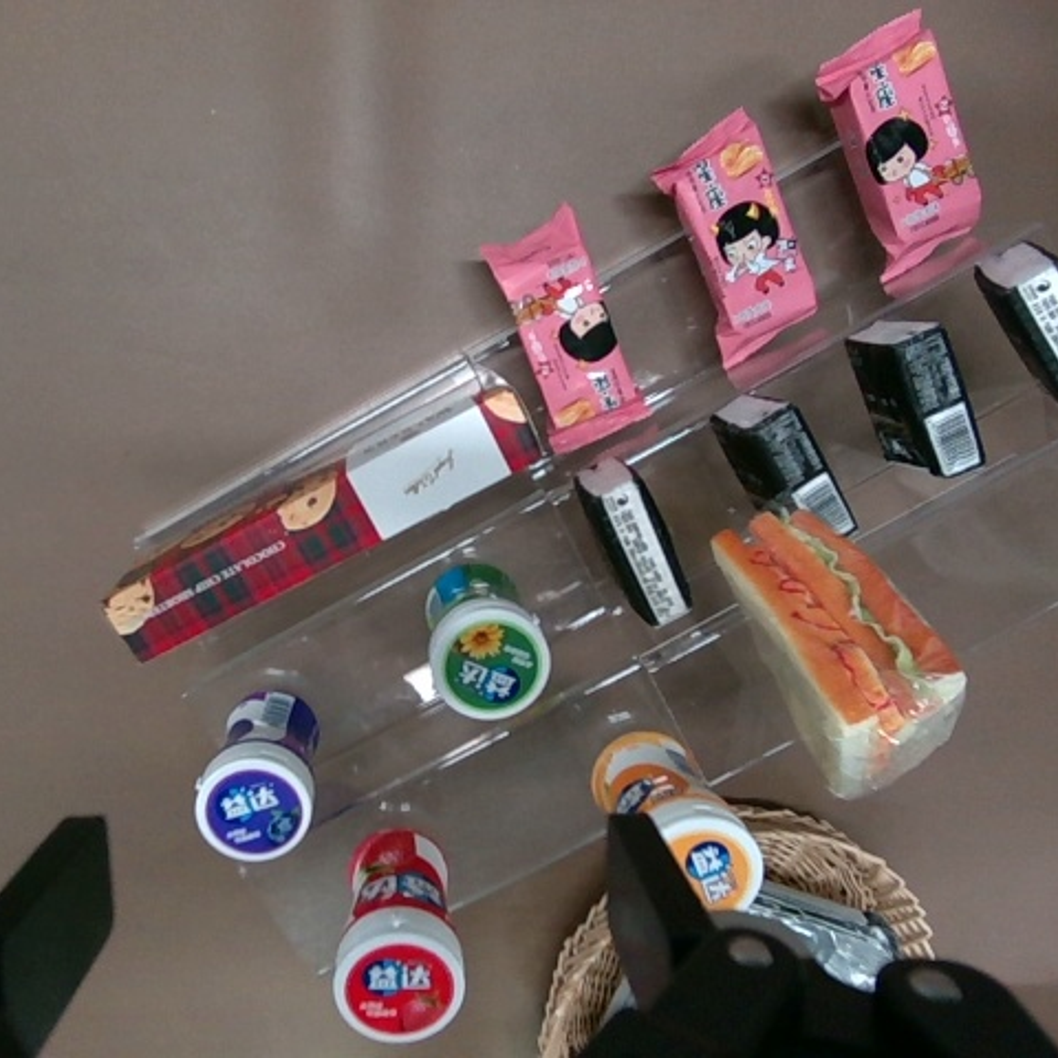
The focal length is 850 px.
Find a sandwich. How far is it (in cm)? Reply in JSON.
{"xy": [873, 682], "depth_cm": 31.3}
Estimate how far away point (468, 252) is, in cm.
50.8
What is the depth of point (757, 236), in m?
0.447
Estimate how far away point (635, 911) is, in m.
0.117
